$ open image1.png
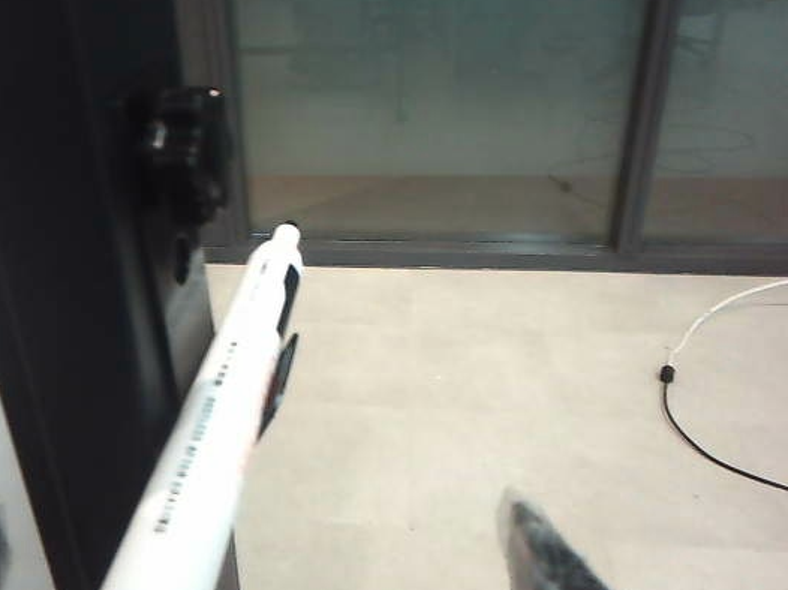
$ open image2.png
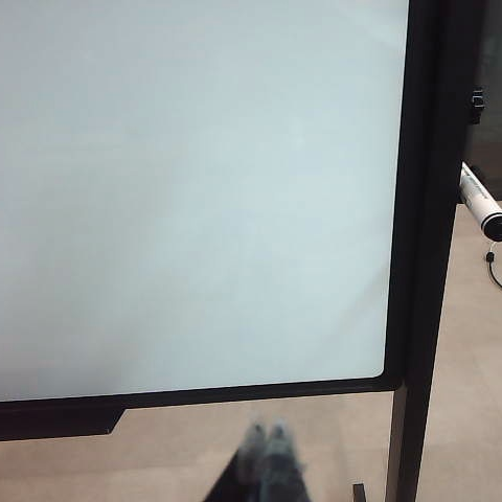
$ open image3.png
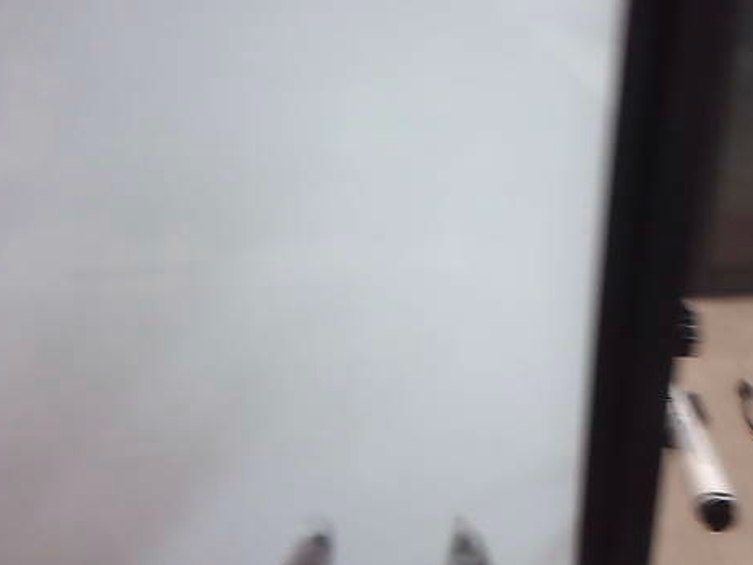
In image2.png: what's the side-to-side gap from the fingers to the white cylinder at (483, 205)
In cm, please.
Around 10.4 cm right.
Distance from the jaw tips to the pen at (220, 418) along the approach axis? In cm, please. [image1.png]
Approximately 2.2 cm.
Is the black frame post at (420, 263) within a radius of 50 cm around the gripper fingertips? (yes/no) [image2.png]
yes
